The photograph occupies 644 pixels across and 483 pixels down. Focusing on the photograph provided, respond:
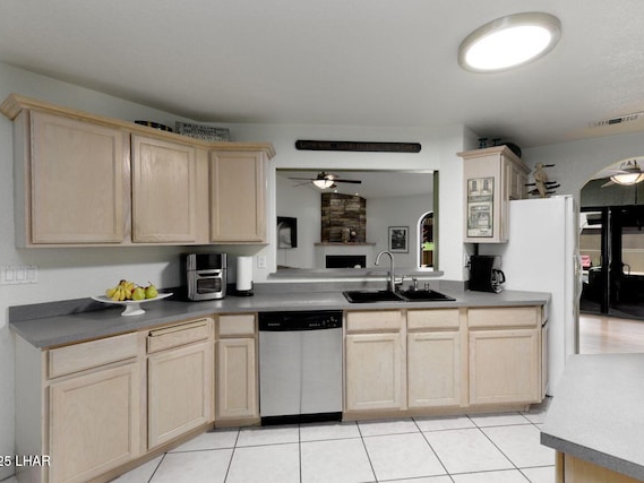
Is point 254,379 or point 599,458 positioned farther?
point 254,379

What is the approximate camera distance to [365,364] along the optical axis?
7.87 feet

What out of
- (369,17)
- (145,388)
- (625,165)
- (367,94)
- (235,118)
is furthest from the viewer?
(625,165)

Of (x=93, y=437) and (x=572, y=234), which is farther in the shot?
(x=572, y=234)

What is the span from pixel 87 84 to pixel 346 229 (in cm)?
223

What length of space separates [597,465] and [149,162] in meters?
2.61

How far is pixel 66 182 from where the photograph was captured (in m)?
1.96

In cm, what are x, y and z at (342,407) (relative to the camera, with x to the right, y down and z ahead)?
(15, 121, 239)

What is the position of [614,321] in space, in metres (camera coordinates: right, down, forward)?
(4.86, 1.33, 5.32)

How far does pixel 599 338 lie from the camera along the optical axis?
4.40 m

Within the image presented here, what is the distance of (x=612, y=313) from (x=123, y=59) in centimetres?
754

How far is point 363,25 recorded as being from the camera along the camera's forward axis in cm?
165

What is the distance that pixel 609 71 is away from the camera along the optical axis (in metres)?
2.05

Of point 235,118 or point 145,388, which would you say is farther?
point 235,118

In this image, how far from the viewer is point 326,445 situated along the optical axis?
2162mm

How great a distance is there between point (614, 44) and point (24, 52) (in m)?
3.29

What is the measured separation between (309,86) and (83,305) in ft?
7.01

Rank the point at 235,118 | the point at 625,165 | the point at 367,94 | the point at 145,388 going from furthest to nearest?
1. the point at 625,165
2. the point at 235,118
3. the point at 367,94
4. the point at 145,388

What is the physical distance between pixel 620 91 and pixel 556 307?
1686mm

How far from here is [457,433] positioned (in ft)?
7.45

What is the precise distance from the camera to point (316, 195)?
10.2 ft

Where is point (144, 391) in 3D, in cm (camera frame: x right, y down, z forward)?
(-106, 90, 200)

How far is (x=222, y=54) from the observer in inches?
75.8
